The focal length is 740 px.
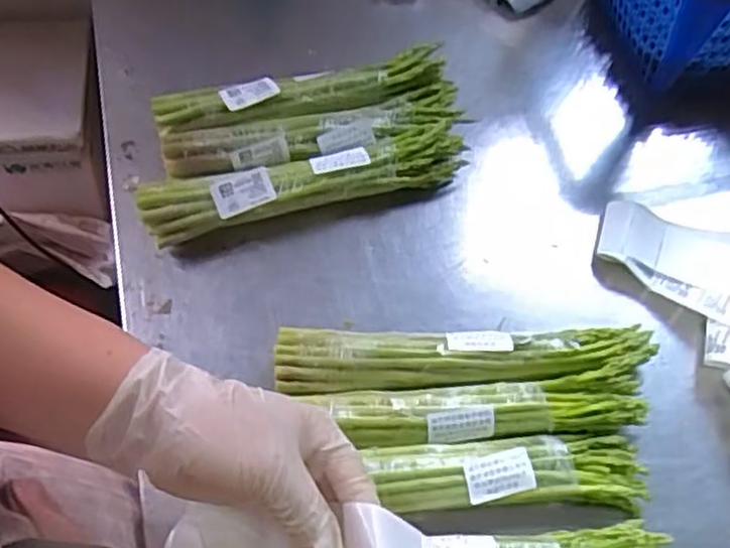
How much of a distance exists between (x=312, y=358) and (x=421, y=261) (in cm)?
14.5

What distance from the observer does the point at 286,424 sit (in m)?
0.35

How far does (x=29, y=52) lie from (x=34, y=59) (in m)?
0.02

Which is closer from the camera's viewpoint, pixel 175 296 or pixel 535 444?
pixel 535 444

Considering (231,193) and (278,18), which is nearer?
(231,193)

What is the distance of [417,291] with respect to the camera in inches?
24.39

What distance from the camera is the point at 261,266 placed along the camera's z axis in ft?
2.02

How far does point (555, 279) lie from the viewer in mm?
627

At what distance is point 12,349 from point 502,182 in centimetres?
45.2

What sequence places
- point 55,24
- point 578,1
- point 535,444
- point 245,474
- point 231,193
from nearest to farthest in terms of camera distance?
point 245,474 → point 535,444 → point 231,193 → point 578,1 → point 55,24

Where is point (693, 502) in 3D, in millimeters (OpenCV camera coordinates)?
(245, 171, 552)

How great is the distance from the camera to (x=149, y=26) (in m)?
0.96

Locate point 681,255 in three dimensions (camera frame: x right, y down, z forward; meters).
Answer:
(0.268, -0.016, 0.626)

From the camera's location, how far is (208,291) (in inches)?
23.89

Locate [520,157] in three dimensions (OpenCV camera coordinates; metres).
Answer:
(0.145, -0.109, 0.688)

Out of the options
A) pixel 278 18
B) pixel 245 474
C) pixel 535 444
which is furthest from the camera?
pixel 278 18

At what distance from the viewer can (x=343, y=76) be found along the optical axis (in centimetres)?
66.7

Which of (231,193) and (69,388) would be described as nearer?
(69,388)

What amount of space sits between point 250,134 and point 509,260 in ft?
0.81

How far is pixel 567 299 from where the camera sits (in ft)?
2.02

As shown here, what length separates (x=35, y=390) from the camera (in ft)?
1.15

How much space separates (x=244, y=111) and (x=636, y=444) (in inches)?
16.56

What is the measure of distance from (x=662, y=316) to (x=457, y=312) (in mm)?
172
